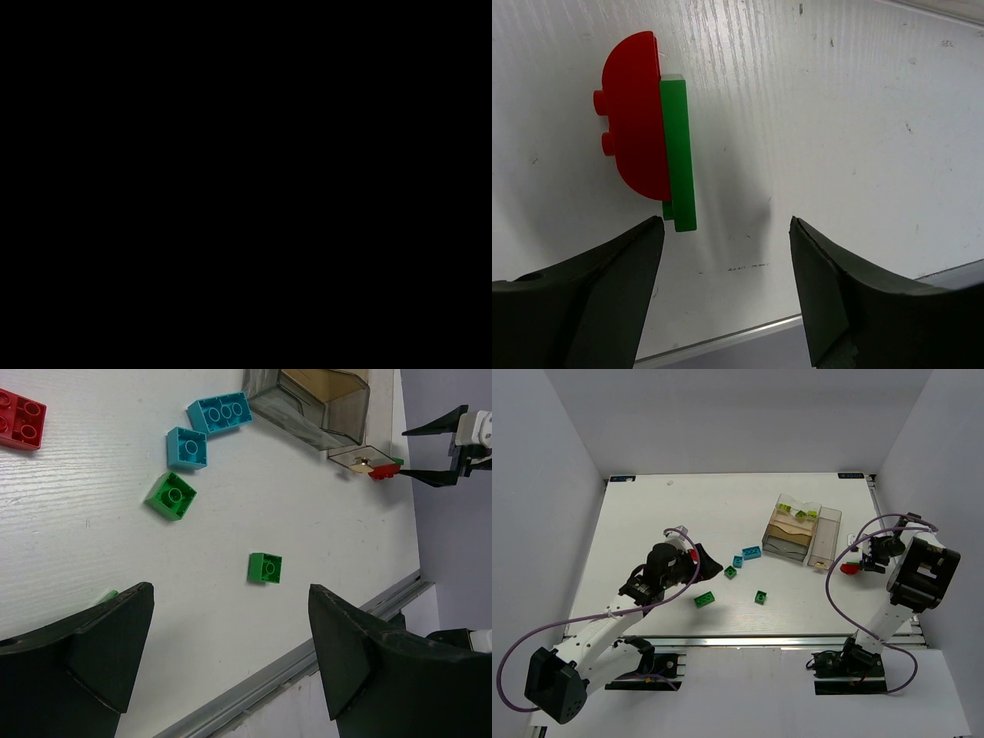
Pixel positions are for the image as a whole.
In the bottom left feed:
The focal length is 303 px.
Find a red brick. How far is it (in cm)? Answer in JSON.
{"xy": [20, 418], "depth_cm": 20.3}
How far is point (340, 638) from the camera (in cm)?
10.0
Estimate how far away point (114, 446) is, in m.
0.257
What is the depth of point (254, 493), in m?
0.358
